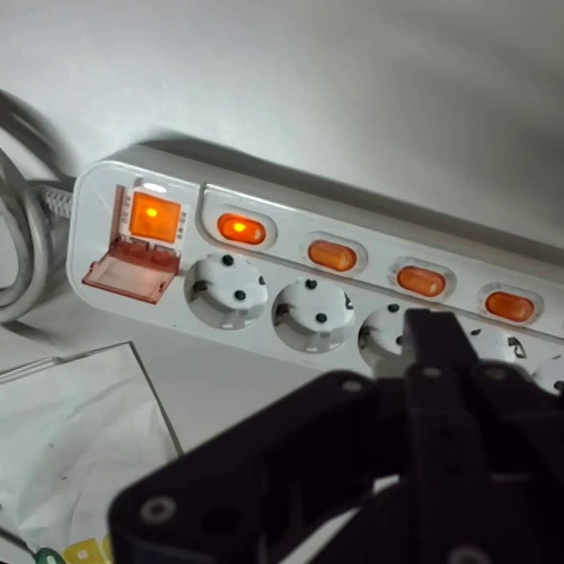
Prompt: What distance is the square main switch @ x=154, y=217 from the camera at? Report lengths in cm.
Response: 26

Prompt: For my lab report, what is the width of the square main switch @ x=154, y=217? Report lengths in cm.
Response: 2

